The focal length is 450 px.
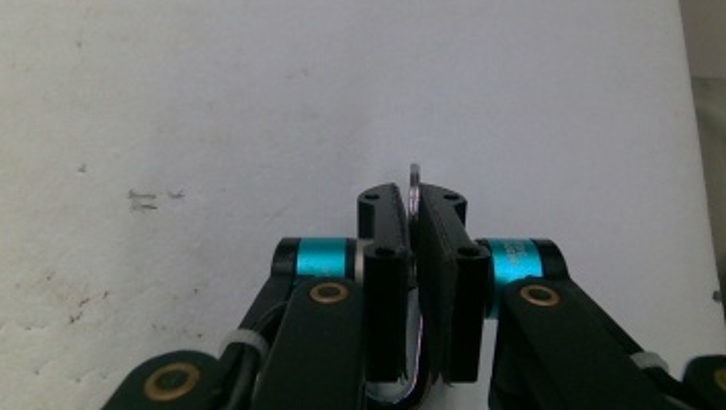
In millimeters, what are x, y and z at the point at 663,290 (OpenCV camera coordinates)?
(83, 24, 122)

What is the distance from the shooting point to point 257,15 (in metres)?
0.142

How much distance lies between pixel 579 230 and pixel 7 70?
179mm

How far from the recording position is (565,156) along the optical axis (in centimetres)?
13.1

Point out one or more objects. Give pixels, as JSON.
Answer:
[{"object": "thin silvery metal ring", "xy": [415, 171]}]

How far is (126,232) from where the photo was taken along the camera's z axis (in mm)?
125

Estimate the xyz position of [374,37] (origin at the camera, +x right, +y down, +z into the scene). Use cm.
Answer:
(0.4, -5.3, 14.0)

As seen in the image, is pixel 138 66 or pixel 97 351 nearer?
pixel 97 351

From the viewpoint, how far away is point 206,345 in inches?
4.63

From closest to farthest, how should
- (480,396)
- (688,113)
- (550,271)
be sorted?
(550,271)
(480,396)
(688,113)

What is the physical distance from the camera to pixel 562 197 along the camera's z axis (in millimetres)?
128

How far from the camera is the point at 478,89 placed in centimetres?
13.6

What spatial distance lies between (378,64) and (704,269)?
11.1 cm

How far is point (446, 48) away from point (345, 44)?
0.104ft

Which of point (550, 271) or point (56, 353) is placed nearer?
point (550, 271)

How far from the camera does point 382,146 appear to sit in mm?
131

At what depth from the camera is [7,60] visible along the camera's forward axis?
0.138 metres

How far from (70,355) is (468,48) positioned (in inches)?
5.65
